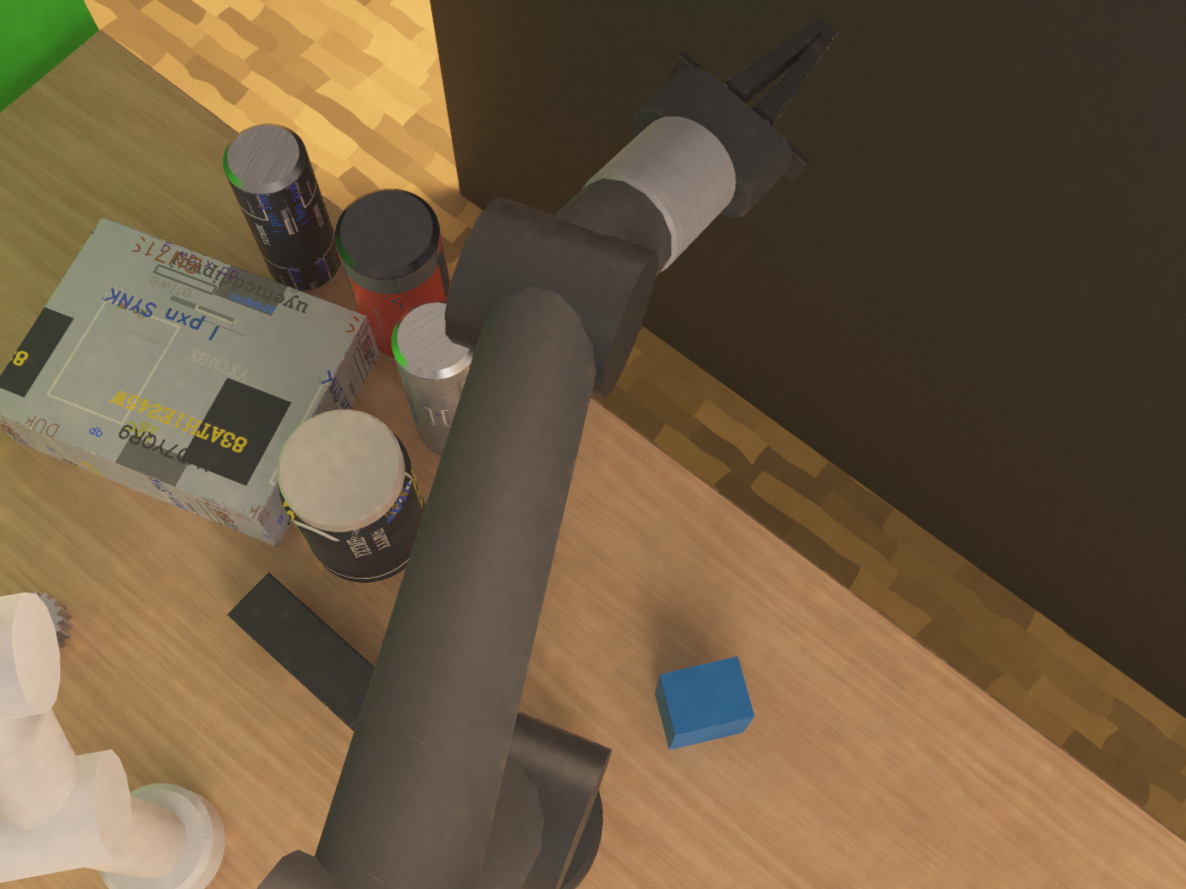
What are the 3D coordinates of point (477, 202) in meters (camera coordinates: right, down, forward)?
(-0.154, -0.325, 1.709)

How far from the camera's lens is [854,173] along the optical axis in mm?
1109

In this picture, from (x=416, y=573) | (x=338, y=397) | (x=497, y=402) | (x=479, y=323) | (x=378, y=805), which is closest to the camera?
(x=378, y=805)

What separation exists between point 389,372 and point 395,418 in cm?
3.5

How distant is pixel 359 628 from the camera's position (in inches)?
32.58

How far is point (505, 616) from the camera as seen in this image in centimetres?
52.6

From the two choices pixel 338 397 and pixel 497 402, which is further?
pixel 338 397

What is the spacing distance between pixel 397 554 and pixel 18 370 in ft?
0.911

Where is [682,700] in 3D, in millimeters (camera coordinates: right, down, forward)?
(53, 152, 753)

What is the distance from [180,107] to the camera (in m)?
0.980

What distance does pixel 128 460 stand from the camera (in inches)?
31.76

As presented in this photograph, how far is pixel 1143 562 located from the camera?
4.188ft

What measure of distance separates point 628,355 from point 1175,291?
1.619ft

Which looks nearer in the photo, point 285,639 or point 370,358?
point 285,639

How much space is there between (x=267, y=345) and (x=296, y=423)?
2.39 inches

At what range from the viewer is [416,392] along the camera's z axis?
2.553ft

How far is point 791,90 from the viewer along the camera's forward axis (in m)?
0.794
